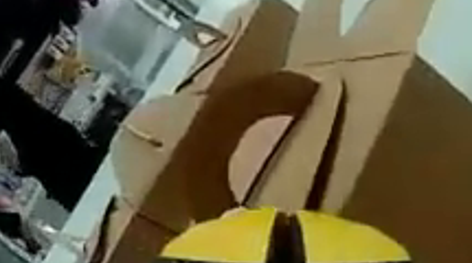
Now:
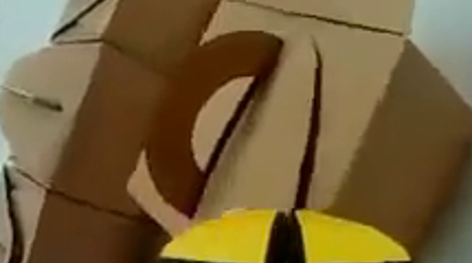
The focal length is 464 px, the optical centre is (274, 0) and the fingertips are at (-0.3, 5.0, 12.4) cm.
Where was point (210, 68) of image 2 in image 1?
[242, 101]
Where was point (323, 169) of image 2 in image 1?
[337, 187]
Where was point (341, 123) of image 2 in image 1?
[354, 145]
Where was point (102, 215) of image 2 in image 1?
[164, 234]
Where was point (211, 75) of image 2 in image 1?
[245, 109]
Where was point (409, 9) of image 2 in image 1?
[414, 41]
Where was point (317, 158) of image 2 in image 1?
[332, 178]
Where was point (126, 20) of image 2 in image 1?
[228, 76]
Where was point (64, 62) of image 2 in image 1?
[172, 108]
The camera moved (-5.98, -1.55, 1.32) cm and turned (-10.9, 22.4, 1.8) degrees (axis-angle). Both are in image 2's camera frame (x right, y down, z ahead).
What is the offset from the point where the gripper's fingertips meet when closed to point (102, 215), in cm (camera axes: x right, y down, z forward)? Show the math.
Match in image 1: (164, 234)
Lens distortion: too large to triangulate
Depth ≈ 24.8 cm
Right of the camera ≈ -10.5 cm
Down from the camera ≈ 13.2 cm
Offset = (right, down, depth) − fingertips = (-10.5, 13.2, 24.8) − (-0.3, 5.0, 12.4) = (-10.2, 8.2, 12.4) cm
Between the fingers? no
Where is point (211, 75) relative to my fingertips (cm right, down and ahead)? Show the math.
Match in image 1: (245, 109)
Lens distortion: small
Without the rotation = (245, 109) rotated by (10.9, -22.4, -1.8) degrees = (54, 28)
Parallax in x = 54 − 211 = -157 px
Pixels from centre = 54 − 274 = -220 px
Depth = (focal length × move right − pixels from centre × move ahead) ÷ parallax = (464 × (-5.98) − (-220) × 1.32) ÷ (-157) = (-2774.72 − (-290.4)) ÷ (-157) = -2484.32 ÷ (-157) = 15.8 cm
Right of the camera = (x − centre x) × depth ÷ focal length = (211 − 274) × 15.8 ÷ 464 = -2.1 cm
Down from the camera = (y − centre y) × depth ÷ focal length = (75 − 0) × 15.8 ÷ 464 = 2.6 cm
Offset = (right, down, depth) − fingertips = (-2.1, 2.6, 15.8) − (-0.3, 5.0, 12.4) = (-1.8, -2.4, 3.4) cm
Between the fingers? no
